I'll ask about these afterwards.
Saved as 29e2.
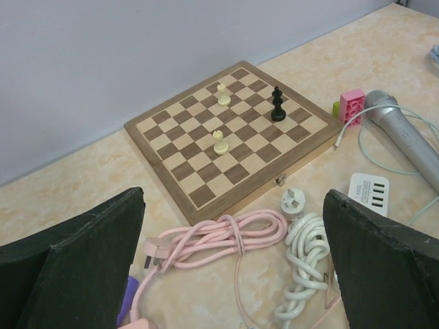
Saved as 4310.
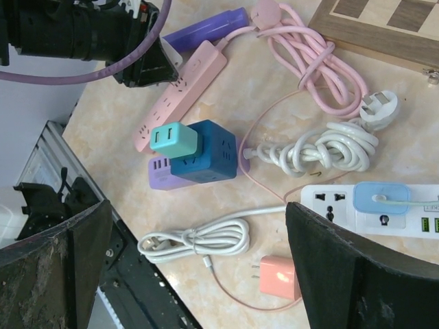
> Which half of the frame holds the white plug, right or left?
Right.
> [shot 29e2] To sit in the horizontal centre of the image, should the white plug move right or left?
Left.
